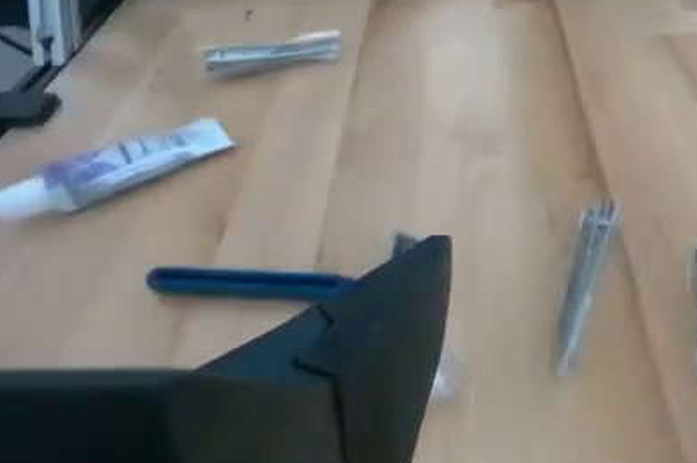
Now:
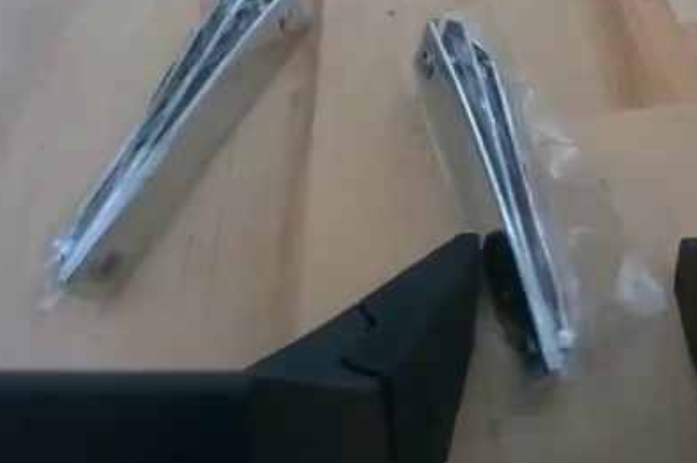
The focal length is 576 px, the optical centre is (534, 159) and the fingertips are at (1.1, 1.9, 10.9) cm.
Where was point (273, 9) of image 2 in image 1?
[612, 224]
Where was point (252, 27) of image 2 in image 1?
[606, 234]
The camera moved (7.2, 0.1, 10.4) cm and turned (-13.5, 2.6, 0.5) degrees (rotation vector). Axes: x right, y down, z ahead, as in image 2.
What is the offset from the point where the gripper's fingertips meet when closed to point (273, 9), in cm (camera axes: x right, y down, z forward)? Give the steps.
Same point in image 1: (612, 224)
Lens distortion: small
Without the rotation = (612, 224) rotated by (13.5, -2.6, -0.5) degrees = (585, 87)
Parallax in x = 585 - 273 = 312 px
Pixels from centre = 585 - 534 = 51 px
Depth = (focal length * move right - pixels from centre * move ahead) / parallax = (576 * 7.2 - 51 * 10.4) / 312 = (4147.2 - 530.4) / 312 = 3616.8 / 312 = 11.6 cm
Right of the camera = (x - centre x) * depth / focal length = (273 - 534) * 11.6 / 576 = -5.3 cm
Down from the camera = (y - centre y) * depth / focal length = (9 - 159) * 11.6 / 576 = -3.0 cm
Offset = (right, down, depth) - fingertips = (-5.3, -3.0, 11.6) - (1.1, 1.9, 10.9) = (-6.4, -4.9, 0.7) cm
Is that point where the fingertips would close? no
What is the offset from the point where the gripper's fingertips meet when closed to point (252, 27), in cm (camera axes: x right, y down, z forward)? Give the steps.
Same point in image 1: (606, 234)
Lens distortion: small
Without the rotation = (606, 234) rotated by (13.5, -2.6, -0.5) degrees = (579, 97)
Parallax in x = 579 - 252 = 327 px
Pixels from centre = 579 - 534 = 45 px
Depth = (focal length * move right - pixels from centre * move ahead) / parallax = (576 * 7.2 - 45 * 10.4) / 327 = (4147.2 - 468) / 327 = 3679.2 / 327 = 11.3 cm
Right of the camera = (x - centre x) * depth / focal length = (252 - 534) * 11.3 / 576 = -5.5 cm
Down from the camera = (y - centre y) * depth / focal length = (27 - 159) * 11.3 / 576 = -2.6 cm
Offset = (right, down, depth) - fingertips = (-5.5, -2.6, 11.3) - (1.1, 1.9, 10.9) = (-6.6, -4.5, 0.4) cm
Is that point where the fingertips would close? no
